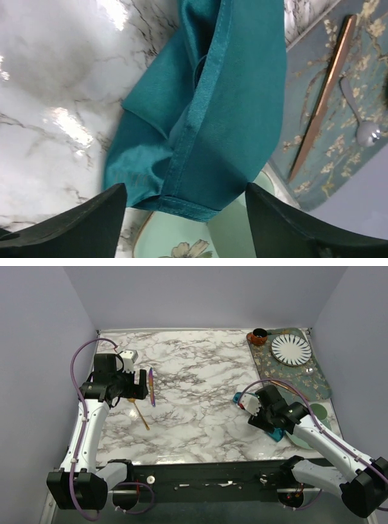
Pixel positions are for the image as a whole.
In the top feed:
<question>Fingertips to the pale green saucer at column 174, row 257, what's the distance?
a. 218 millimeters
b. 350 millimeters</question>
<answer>a. 218 millimeters</answer>
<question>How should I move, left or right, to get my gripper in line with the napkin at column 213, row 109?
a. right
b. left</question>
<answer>a. right</answer>
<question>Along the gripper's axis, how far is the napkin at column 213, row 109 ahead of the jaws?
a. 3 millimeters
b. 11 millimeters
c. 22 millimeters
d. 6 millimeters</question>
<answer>c. 22 millimeters</answer>
